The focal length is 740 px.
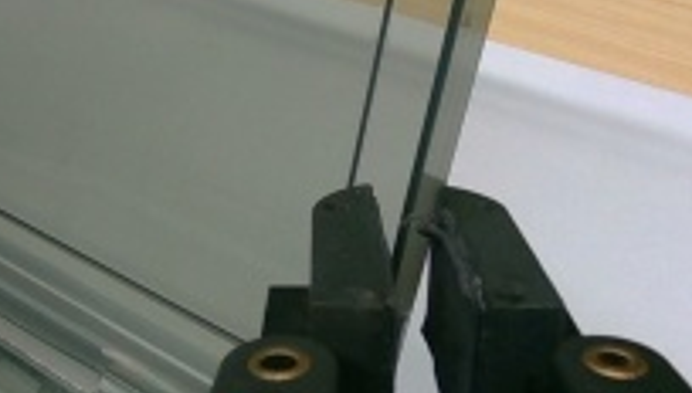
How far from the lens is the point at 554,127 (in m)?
0.215

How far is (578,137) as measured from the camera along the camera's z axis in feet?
0.693

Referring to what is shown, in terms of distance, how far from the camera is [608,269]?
181mm

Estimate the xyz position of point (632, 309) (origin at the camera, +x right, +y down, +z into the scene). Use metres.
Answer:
(0.067, 0.027, 0.173)

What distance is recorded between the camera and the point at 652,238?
186 mm

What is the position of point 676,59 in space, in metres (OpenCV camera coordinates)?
(0.118, -0.049, 0.264)

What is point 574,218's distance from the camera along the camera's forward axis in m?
0.192

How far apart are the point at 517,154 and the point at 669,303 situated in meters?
0.058

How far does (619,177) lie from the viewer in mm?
200

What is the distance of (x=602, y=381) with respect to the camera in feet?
0.220

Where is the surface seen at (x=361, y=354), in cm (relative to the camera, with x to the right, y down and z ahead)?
(0.2, 1.6, 7.6)

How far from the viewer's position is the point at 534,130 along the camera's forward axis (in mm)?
215

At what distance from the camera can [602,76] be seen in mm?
228
